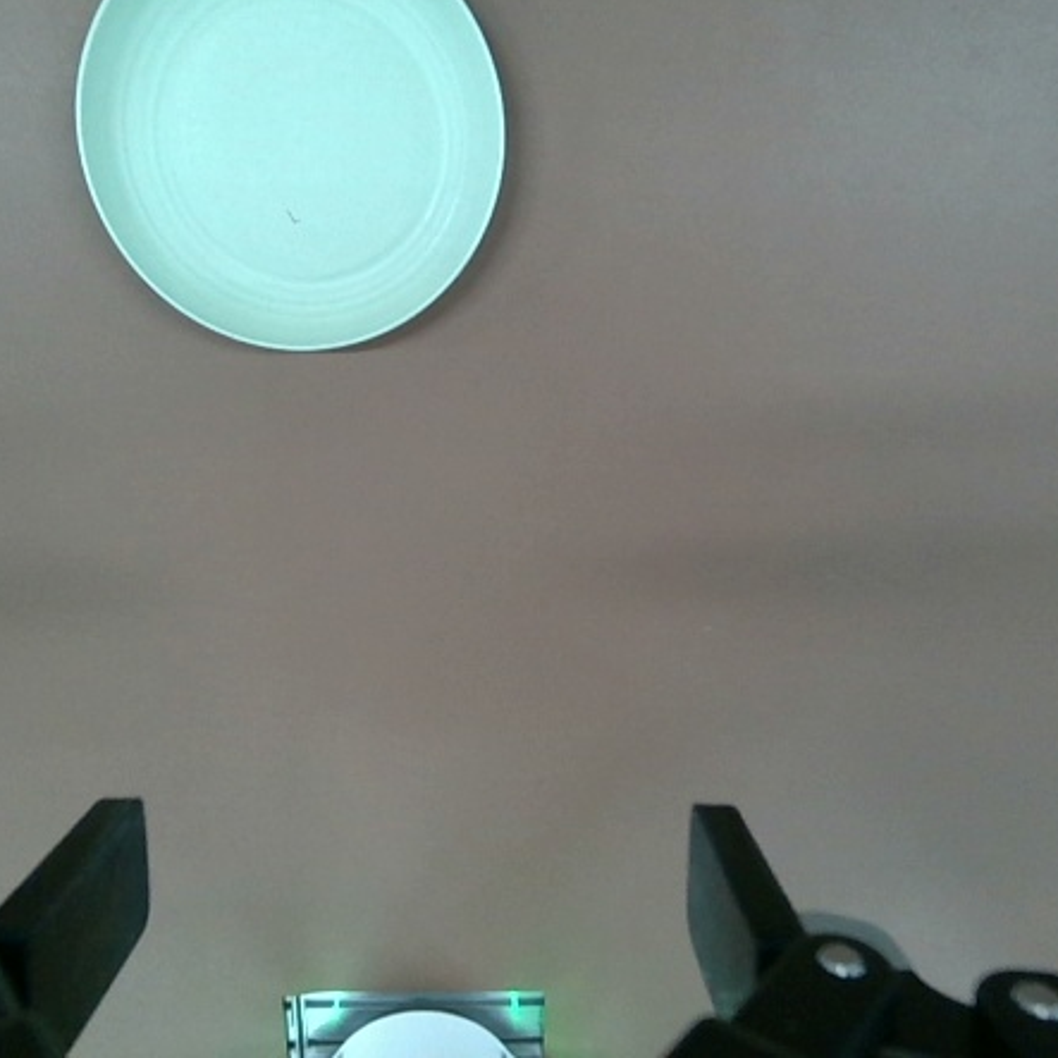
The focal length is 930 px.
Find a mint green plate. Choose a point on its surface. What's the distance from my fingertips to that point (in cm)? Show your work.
Where the fingertips would meet: at (427, 825), depth ≈ 16.4 cm
Mint green plate: at (287, 103), depth ≈ 50.4 cm
Forward = object depth − fingertip depth = 50.4 − 16.4 = 34.0 cm
Right of the fingertips ≈ -9.9 cm
Down from the fingertips ≈ -27.1 cm
Straight-line distance = √(forward² + right² + down²) = √(34.0² + (-9.9)² + (-27.1)²) = 44.6 cm
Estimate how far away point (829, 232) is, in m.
0.531
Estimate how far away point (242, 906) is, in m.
0.661
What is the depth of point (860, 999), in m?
0.098
